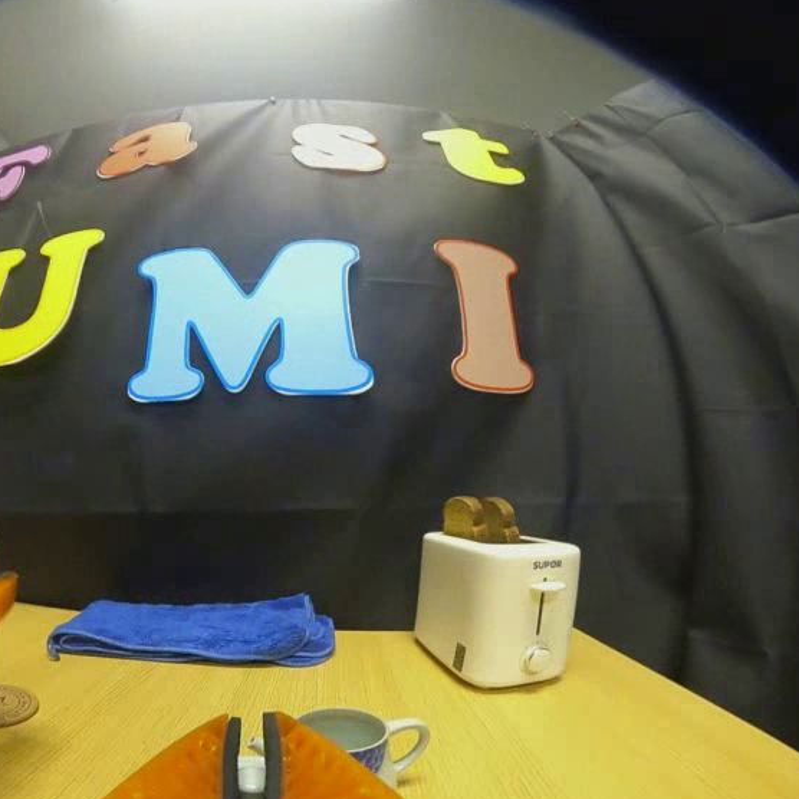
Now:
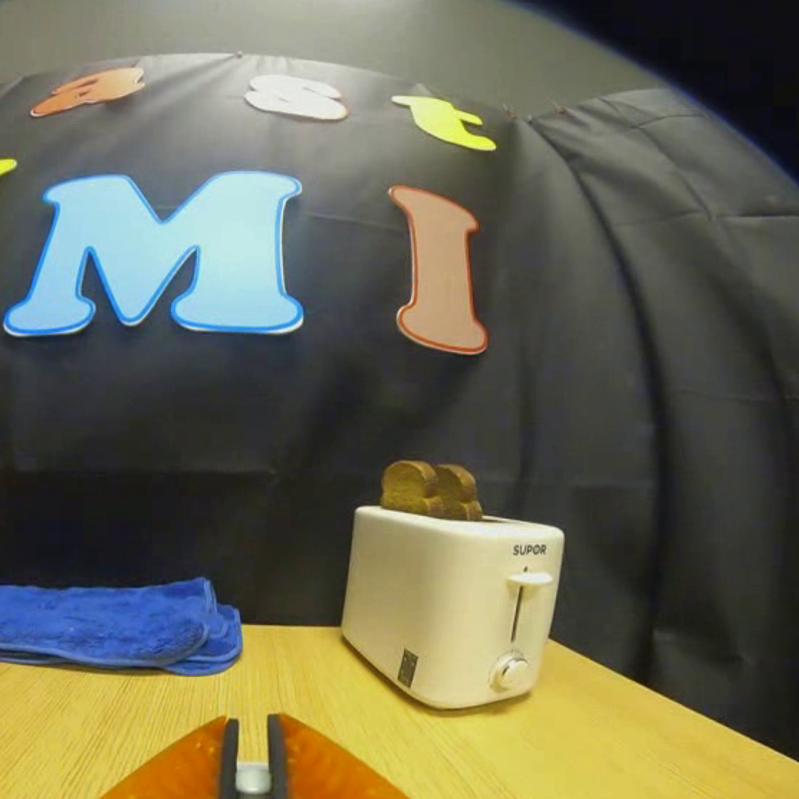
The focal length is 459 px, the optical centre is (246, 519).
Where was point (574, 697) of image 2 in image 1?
[598, 683]
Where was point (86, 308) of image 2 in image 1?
[196, 377]
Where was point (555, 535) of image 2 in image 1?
[572, 551]
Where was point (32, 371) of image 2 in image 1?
[155, 430]
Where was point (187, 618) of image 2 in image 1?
[293, 624]
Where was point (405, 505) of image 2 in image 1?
[460, 531]
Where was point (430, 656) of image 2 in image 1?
[475, 647]
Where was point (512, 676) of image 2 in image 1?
[537, 661]
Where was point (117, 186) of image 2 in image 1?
[201, 259]
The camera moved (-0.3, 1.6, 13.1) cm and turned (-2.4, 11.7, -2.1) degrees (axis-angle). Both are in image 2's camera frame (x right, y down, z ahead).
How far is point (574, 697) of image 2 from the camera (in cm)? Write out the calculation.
Same point in image 1: (598, 683)
Lens distortion: too large to triangulate
Depth ≈ 30.1 cm
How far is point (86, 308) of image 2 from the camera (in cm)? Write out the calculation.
Same point in image 1: (196, 377)
Lens distortion: too large to triangulate
Depth ≈ 46.3 cm
